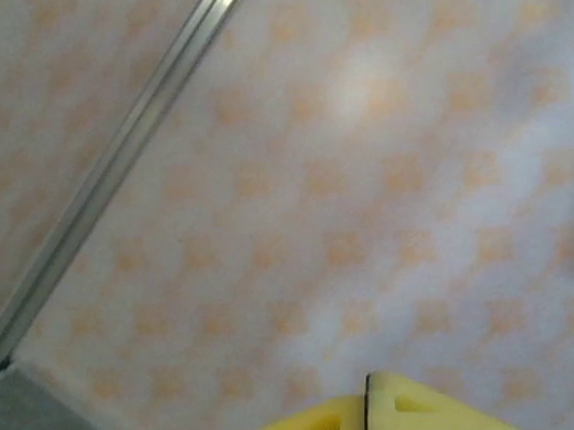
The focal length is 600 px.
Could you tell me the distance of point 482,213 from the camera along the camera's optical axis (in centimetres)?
69.3

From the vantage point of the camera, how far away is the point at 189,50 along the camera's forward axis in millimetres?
701

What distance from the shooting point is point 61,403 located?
0.858 m

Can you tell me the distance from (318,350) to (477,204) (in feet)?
0.923

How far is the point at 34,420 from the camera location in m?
0.812

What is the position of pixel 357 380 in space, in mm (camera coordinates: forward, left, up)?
(786, -94, -216)

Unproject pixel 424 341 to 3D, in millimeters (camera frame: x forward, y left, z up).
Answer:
(751, -175, -160)

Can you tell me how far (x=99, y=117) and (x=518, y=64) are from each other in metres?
0.467

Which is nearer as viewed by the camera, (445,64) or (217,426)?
(445,64)

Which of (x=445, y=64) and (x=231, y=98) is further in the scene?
(x=231, y=98)

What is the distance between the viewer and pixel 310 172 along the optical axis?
730 mm

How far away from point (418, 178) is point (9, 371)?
0.612 meters

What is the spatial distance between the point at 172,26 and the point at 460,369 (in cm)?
53.9

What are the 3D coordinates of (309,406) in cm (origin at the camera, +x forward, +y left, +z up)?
(81.2, -3.1, -25.6)

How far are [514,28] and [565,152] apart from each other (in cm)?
15.4

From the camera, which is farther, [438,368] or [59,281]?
[59,281]

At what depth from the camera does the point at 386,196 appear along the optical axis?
0.715 meters

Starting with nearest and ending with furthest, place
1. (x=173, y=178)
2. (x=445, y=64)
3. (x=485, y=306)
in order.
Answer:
(x=445, y=64), (x=485, y=306), (x=173, y=178)

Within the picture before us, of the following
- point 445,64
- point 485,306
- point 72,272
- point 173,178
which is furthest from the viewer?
point 72,272

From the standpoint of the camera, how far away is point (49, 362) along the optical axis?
88.9 centimetres

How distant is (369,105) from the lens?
0.691 meters

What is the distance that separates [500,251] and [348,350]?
23.4cm

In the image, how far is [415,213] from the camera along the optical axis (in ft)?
2.337
